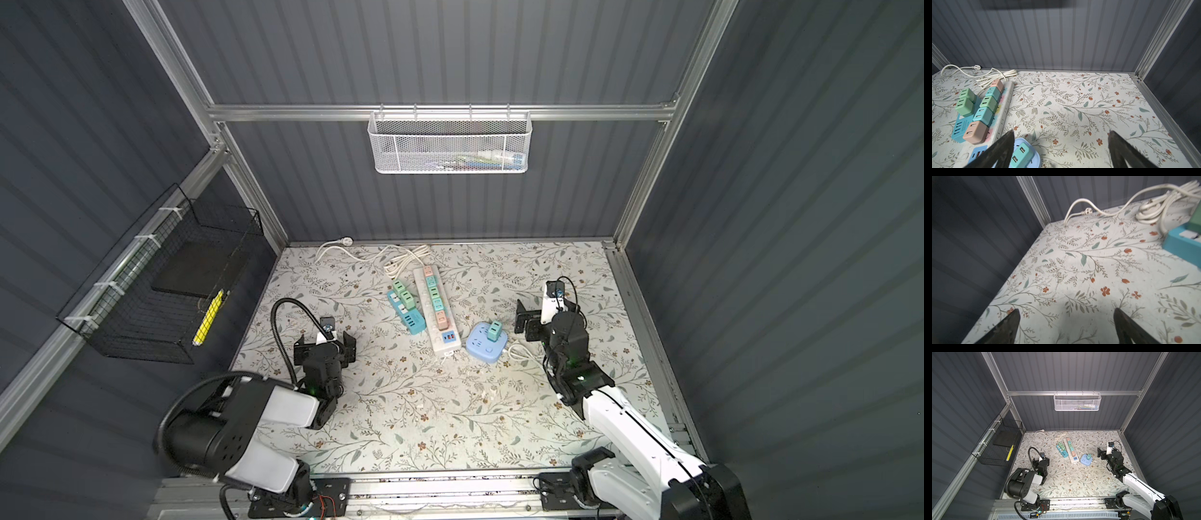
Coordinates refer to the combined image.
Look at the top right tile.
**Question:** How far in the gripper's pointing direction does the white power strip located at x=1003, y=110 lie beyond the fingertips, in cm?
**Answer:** Roughly 19.2 cm

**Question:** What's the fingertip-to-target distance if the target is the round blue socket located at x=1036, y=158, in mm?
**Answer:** Roughly 188 mm

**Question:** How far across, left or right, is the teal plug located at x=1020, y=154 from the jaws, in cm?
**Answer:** Left: 8.2 cm

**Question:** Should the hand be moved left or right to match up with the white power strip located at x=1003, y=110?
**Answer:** Left

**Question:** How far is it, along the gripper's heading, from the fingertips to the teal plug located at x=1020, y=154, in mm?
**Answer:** Roughly 50 mm

